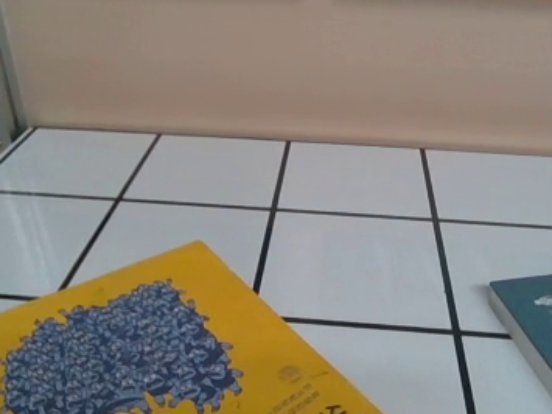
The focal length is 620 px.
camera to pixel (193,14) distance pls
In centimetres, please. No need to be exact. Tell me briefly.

The range from the camera to pixel (193,14) is 47 centimeters.

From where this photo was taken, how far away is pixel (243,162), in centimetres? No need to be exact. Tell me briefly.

The camera is separated from pixel (243,162) by 44 centimeters.

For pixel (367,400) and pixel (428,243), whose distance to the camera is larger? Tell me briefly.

Ranking pixel (367,400) and pixel (428,243) by depth, the farther comes out as pixel (428,243).

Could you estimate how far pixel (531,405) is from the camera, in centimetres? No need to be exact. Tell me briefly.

Pixel (531,405) has a depth from the camera of 25 centimeters.

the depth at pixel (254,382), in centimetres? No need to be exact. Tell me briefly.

The distance between the lens and pixel (254,382) is 24 centimeters.

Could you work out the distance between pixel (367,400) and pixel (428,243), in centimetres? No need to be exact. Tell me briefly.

As the crow flies, pixel (367,400) to pixel (428,243) is 14 centimeters.

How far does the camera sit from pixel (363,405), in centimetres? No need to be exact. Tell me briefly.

In this image, the depth of pixel (363,405) is roughly 23 centimeters.

